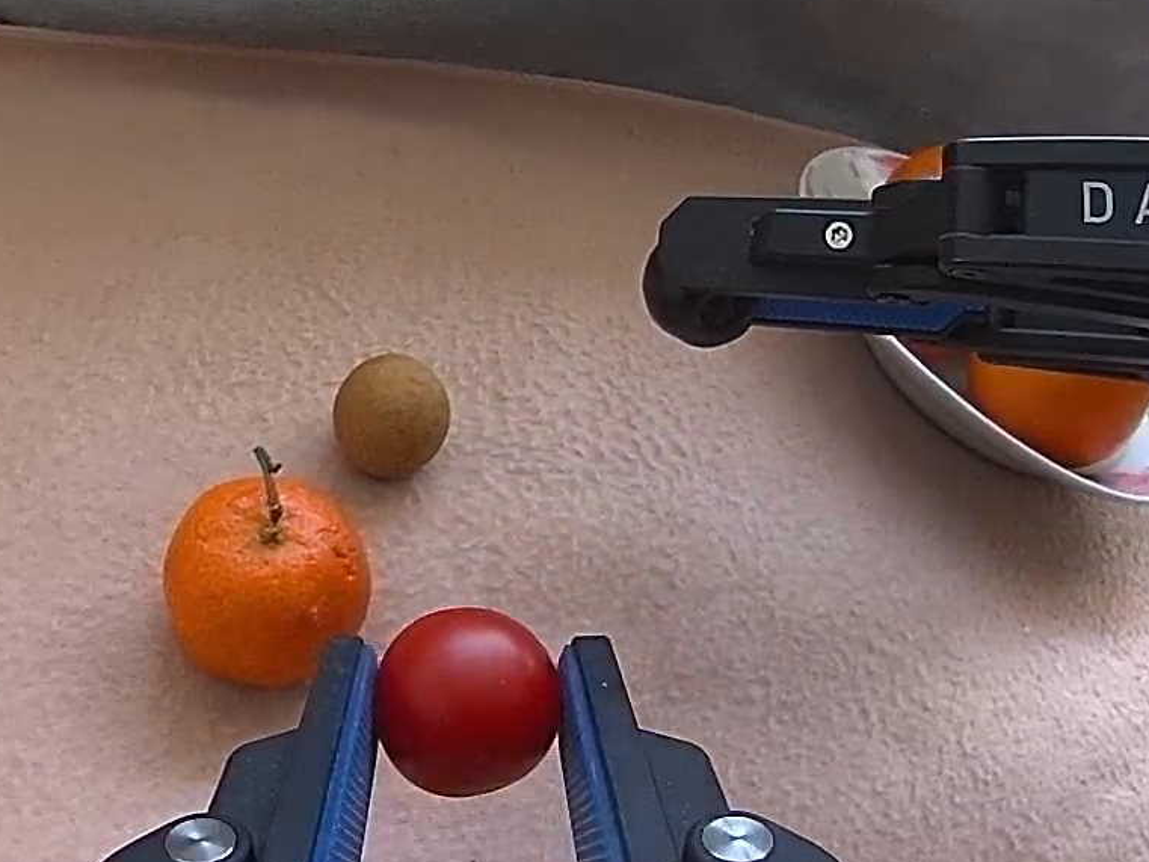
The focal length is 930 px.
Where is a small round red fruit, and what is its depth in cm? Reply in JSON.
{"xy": [465, 678], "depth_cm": 11.0}
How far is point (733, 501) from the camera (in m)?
0.22
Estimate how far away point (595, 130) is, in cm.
32.1
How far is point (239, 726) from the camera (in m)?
0.15
